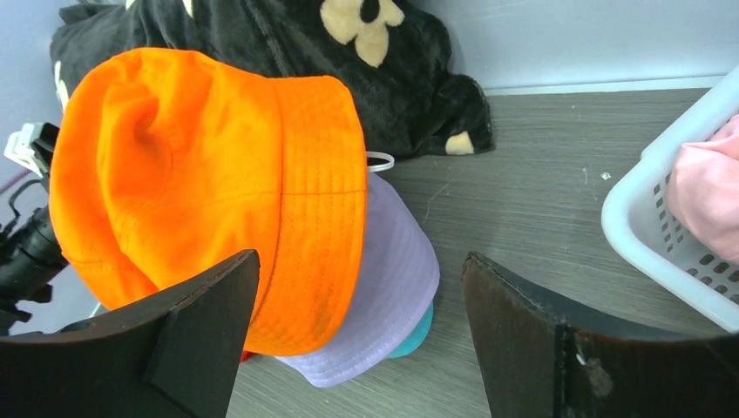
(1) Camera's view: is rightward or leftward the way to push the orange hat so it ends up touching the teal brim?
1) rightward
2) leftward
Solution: 1)
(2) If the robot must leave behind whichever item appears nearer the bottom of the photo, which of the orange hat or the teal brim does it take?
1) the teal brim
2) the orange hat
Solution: 2)
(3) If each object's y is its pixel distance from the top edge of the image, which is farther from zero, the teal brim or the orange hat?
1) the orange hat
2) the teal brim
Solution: 2)
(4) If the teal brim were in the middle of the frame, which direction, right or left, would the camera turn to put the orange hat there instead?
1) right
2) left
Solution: 2)
